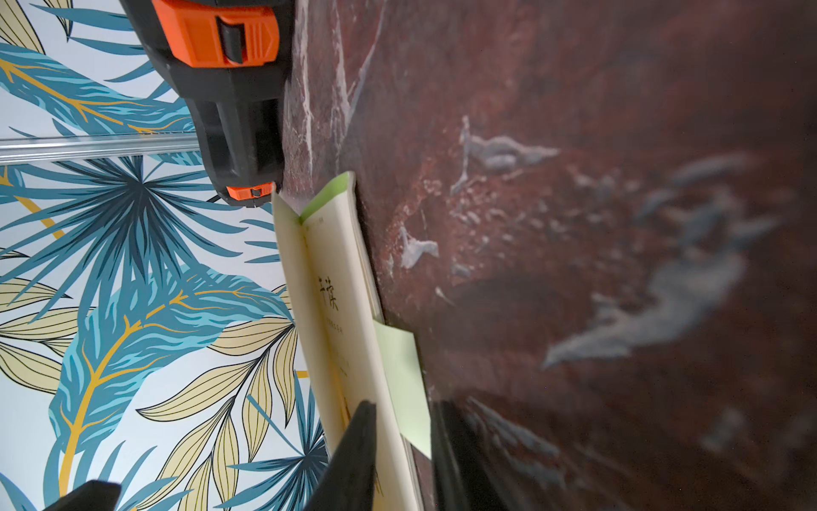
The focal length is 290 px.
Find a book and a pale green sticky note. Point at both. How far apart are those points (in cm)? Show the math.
Book: pixel (344, 268), depth ≈ 13.8 cm
Pale green sticky note: pixel (398, 350), depth ≈ 11.7 cm
Gap across the image ≈ 3.9 cm
Depth gap = 13.8 - 11.7 = 2.1 cm
Straight-line distance = √(gap across the image² + depth gap²) = √(3.9² + 2.1²) = 4.4 cm
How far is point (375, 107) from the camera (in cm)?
9.8
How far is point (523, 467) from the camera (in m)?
0.067
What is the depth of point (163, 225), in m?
0.658
